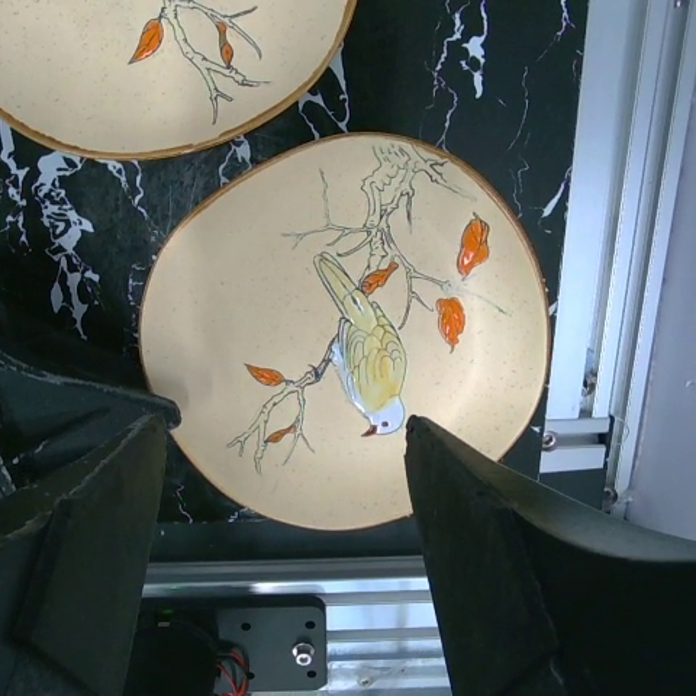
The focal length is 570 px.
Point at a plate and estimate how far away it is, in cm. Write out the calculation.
Location: (353, 289)
Edges: (176, 437), (517, 225)
Span in the image = sqrt((517 - 176)^2 + (437 - 225)^2) = 402 px
Physical span ≈ 19.8 cm
Depth = focal length * physical span / span in the image = 570 * 19.8 / 402 = 28.1 cm
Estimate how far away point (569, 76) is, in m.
0.27
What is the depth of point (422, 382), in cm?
30.3
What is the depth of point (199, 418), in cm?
30.1
